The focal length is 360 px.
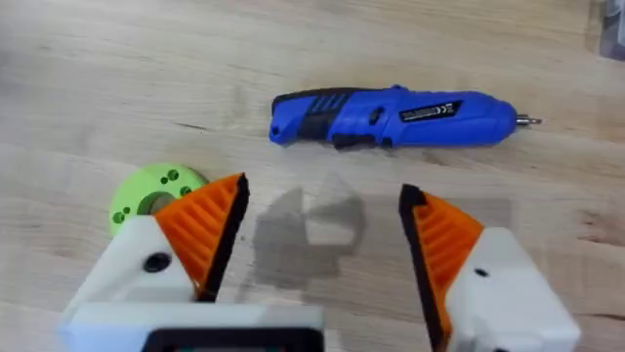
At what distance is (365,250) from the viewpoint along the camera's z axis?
310mm

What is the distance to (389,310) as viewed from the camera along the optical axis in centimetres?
30.1

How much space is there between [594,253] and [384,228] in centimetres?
17.7

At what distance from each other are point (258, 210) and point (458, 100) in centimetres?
19.2

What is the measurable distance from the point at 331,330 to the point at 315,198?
113 mm

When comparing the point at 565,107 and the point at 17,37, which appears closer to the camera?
the point at 565,107

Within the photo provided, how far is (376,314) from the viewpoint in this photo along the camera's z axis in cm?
30.1

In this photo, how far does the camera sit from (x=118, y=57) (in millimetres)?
351

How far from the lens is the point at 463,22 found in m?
0.34

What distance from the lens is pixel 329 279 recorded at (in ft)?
1.01

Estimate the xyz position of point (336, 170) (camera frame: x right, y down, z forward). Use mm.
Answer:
(18, 0, 323)

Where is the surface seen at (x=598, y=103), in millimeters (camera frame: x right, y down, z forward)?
(254, -61, 322)

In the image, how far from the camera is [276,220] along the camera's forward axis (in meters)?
0.32

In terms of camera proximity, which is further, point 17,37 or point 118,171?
point 17,37

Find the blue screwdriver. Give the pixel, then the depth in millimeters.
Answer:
(391, 117), 285 millimeters

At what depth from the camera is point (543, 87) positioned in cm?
32.7

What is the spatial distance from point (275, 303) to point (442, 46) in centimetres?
28.0

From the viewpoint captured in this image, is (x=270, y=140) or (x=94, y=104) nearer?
(x=270, y=140)
